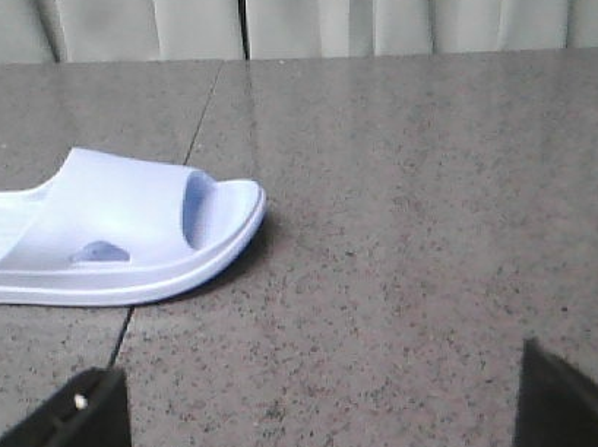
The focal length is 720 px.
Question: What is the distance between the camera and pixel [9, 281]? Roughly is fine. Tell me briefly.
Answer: Somewhere near 407 millimetres.

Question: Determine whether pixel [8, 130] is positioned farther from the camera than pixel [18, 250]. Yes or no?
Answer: Yes.

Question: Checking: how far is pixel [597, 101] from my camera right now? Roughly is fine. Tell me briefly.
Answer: 619 millimetres or so.

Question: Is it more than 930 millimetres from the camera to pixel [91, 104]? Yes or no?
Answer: No.

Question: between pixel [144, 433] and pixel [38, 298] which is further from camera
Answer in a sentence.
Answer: It's pixel [38, 298].

